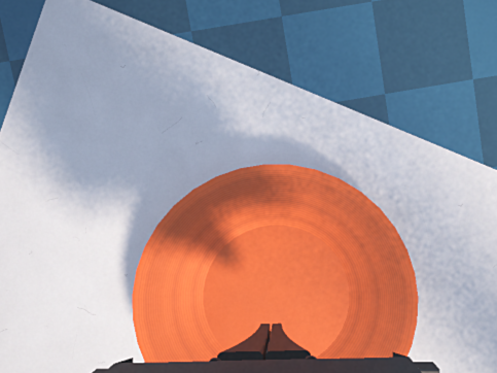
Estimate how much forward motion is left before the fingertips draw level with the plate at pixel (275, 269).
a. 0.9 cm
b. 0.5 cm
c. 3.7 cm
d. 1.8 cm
c
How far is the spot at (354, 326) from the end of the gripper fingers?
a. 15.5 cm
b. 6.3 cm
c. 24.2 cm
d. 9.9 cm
b
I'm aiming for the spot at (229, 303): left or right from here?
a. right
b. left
b
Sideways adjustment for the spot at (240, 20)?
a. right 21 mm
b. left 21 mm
b
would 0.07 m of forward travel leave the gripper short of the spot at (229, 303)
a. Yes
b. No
b
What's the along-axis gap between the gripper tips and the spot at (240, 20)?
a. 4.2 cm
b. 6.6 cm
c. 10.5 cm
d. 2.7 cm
a
